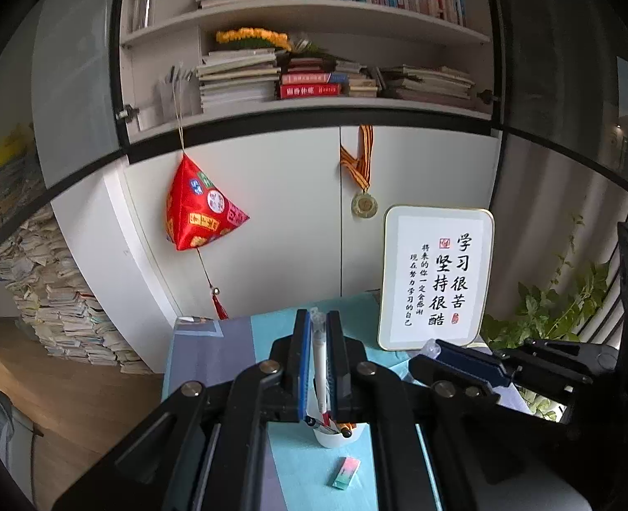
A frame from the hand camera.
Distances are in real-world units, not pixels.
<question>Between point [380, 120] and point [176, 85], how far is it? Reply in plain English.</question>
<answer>They're about 47.6 cm apart.</answer>
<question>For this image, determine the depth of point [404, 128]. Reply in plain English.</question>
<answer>Approximately 52.6 cm.</answer>
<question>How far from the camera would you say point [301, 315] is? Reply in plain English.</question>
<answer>Estimated at 11.1 cm.</answer>
